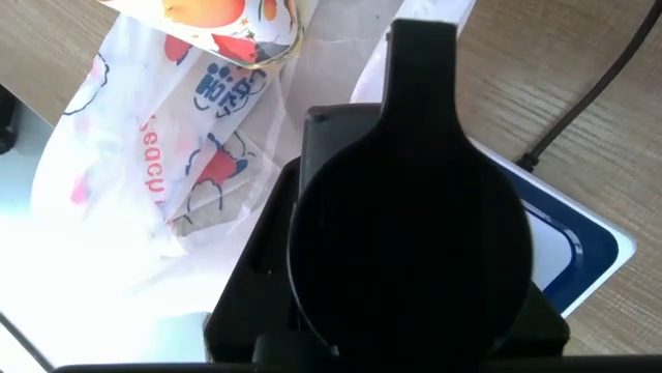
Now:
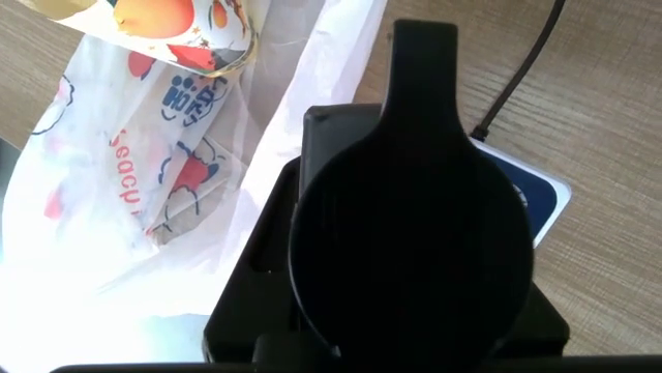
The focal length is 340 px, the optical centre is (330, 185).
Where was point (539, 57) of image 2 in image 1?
[615, 87]
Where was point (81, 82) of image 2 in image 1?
[116, 62]
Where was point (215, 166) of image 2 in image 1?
[244, 162]
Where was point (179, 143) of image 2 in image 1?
[209, 135]
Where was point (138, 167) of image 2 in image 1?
[165, 155]
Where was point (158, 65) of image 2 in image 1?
[195, 51]
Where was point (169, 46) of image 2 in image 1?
[213, 35]
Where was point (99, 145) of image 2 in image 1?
[129, 130]
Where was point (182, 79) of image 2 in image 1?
[218, 67]
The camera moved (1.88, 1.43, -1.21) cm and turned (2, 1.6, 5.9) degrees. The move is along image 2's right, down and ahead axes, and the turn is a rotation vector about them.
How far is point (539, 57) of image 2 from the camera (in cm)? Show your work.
Match in image 1: (615, 87)
Lens distortion: small
With the camera's turn undone = (615, 87) rotated by (-2, -1.6, -5.9) degrees = (586, 74)
Disparity in x = 586 - 539 = 47 px
Pixels from centre = 586 - 330 = 256 px
Depth = (focal length × move right - pixels from centre × move ahead) / disparity = (340 × 1.88 - 256 × (-1.21)) / 47 = (639.2 - (-309.76)) / 47 = 948.96 / 47 = 20.2 cm
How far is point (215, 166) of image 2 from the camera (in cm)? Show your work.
Match in image 1: (244, 162)
Lens distortion: small
With the camera's turn undone = (244, 162) rotated by (-2, -1.6, -5.9) degrees = (233, 183)
Disparity in x = 233 - 215 = 18 px
Pixels from centre = 233 - 330 = -97 px
Depth = (focal length × move right - pixels from centre × move ahead) / disparity = (340 × 1.88 - (-97) × (-1.21)) / 18 = (639.2 - 117.37) / 18 = 521.83 / 18 = 29.0 cm
